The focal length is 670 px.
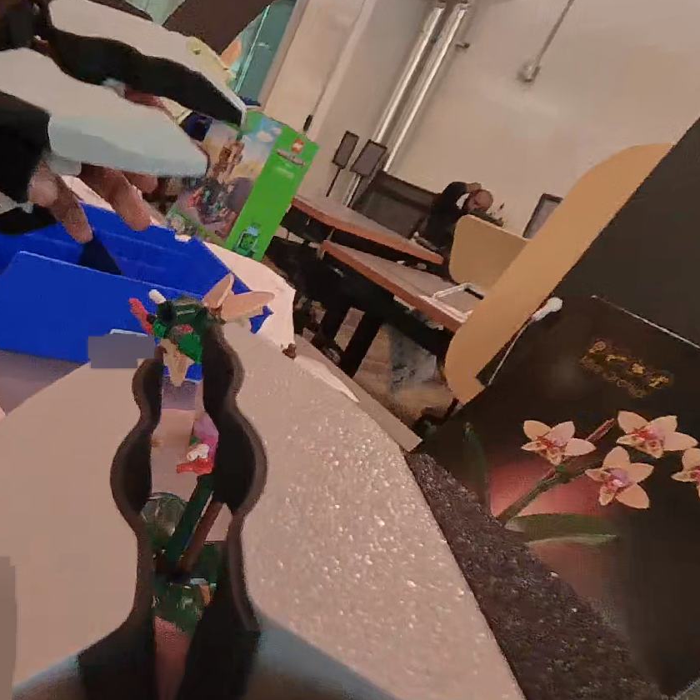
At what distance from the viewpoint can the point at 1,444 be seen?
0.09 meters

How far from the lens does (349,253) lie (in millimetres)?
2609

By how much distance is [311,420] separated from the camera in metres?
0.10

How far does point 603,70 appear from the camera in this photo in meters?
5.51

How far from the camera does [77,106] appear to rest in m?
0.22

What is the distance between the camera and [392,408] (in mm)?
3475

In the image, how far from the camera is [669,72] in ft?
17.14

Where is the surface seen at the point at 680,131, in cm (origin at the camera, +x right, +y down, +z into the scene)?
(202.2, -139.0, 514.1)

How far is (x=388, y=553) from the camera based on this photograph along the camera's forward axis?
0.264 ft

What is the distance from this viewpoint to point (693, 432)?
404mm
